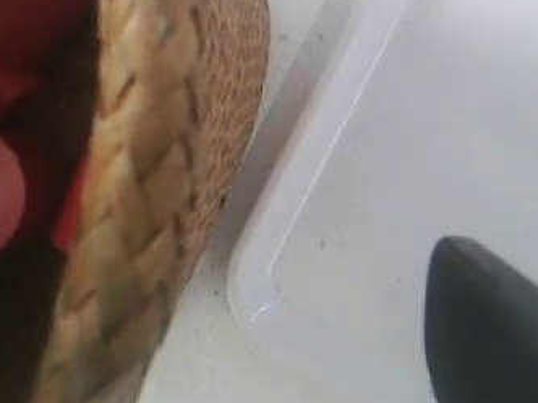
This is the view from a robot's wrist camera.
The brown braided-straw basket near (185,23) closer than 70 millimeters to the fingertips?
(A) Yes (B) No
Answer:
A
